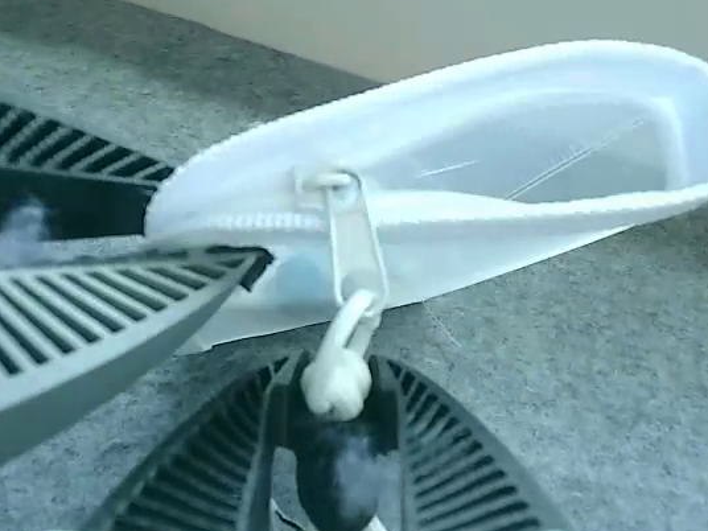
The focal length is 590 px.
Question: Determine whether the slider seen at <328, 189> is located at a distance greater than 0.2 m from the camera.
Answer: no

Question: How far is the spot at <167, 99> from me, looking through this camera, in metres?
Answer: About 0.437 m from the camera.

Question: What is the distance between the camera and the spot at <230, 275>, in metres?
Answer: The spot at <230, 275> sits about 0.106 m away.

Question: Which has the larger distance to the camera, the spot at <32, 274> or the spot at <691, 477>?
Answer: That's the spot at <691, 477>.

Question: Find the depth of the spot at <361, 260>. In metres, please.
Answer: Roughly 0.122 m.

Question: Depth to the spot at <193, 94>, please. In metres, please.
Answer: 0.447 m.

Question: How far away does the spot at <19, 501> sit from the point where this was shot, in metres?
Answer: It's about 0.227 m away.

Question: If you stretched a string from the spot at <193, 94> straight to the slider seen at <328, 189>, how long would it be, in metres?
Answer: About 0.363 m.

